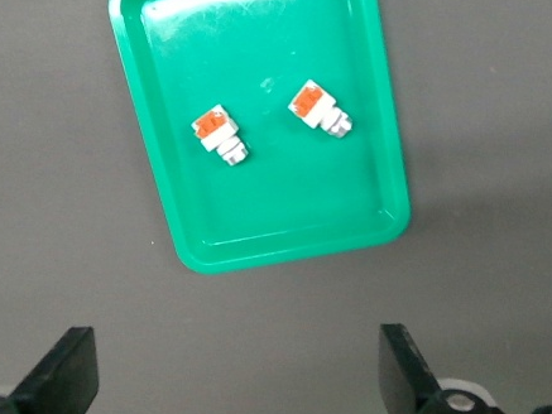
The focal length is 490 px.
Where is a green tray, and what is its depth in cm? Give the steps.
Pixel: (231, 25)
Opposite edges: (143, 134), (387, 75)
Span in the image = √((387 − 143)² + (134 − 75)²) = 251 px
Physical span ≈ 26.2 cm
Distance = focal length × physical span / span in the image = 490 × 26.2 / 251 = 51.1 cm
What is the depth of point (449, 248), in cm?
56.3
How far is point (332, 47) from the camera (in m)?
0.52
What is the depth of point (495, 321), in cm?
58.2
